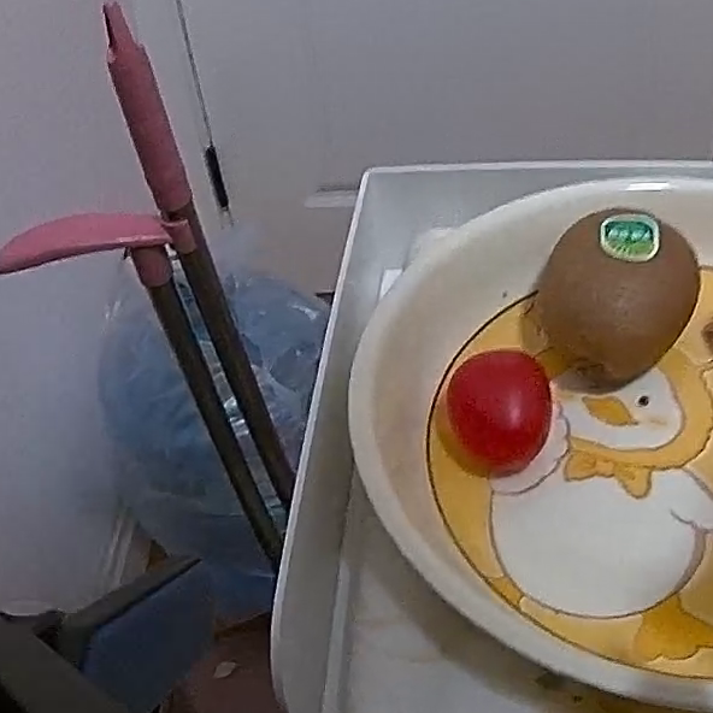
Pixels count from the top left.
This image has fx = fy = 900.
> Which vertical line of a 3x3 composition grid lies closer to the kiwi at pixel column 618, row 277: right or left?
right
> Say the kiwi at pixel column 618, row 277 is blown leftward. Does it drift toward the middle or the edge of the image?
the middle
